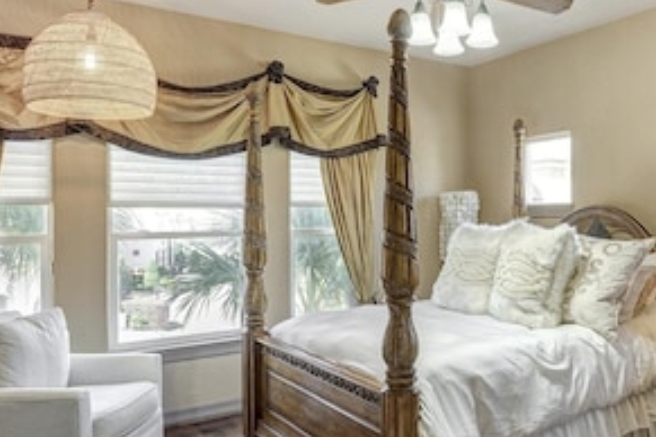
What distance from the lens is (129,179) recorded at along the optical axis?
453 cm

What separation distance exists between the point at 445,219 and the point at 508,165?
2.35 ft

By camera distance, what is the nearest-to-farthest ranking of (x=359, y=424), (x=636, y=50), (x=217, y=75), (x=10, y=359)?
(x=359, y=424)
(x=10, y=359)
(x=636, y=50)
(x=217, y=75)

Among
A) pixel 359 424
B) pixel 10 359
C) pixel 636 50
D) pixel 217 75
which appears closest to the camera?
pixel 359 424

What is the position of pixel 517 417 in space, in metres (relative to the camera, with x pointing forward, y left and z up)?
(2.54, -0.82, -0.86)

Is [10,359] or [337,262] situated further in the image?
[337,262]

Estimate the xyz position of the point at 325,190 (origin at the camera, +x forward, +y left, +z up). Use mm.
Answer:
(4942, -34, 217)

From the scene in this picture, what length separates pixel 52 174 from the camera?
14.2ft

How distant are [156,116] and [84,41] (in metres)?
1.40

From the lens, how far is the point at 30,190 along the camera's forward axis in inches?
170

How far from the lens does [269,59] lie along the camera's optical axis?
485 centimetres

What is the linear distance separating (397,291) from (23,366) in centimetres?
197

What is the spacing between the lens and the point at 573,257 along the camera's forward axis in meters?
3.17

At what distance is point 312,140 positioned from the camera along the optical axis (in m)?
4.86

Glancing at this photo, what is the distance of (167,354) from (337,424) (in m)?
2.01

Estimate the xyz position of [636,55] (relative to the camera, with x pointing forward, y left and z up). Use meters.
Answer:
(3.95, -2.14, 1.14)

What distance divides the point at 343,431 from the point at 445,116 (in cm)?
350

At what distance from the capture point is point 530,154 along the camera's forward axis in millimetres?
4982

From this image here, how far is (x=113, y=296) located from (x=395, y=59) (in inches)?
111

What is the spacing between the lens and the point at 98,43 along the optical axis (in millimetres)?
3057

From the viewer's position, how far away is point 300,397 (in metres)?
3.22

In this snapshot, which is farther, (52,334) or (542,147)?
(542,147)

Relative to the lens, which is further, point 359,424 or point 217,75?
point 217,75
